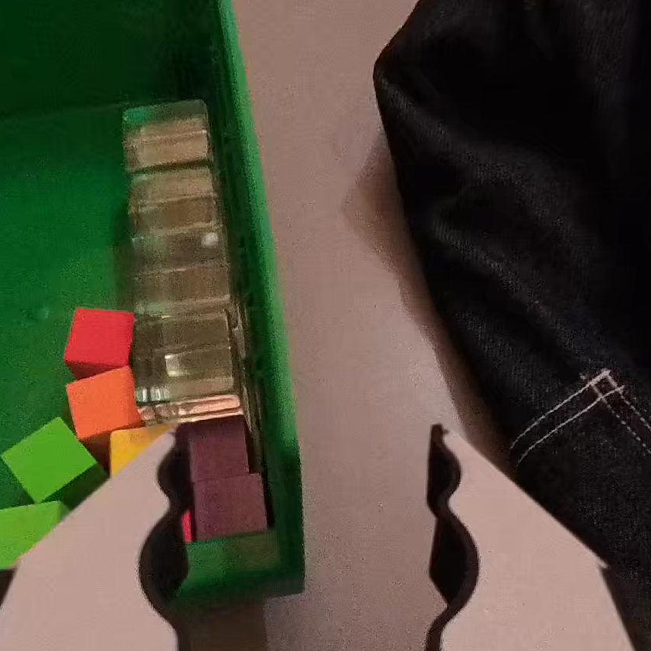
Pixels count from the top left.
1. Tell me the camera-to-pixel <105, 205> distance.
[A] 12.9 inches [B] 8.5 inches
[A] 12.9 inches
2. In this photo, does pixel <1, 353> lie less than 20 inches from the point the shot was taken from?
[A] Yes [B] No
[A] Yes
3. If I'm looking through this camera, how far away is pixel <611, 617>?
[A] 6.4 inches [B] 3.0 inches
[B] 3.0 inches
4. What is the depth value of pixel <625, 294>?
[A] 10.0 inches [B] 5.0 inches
[A] 10.0 inches
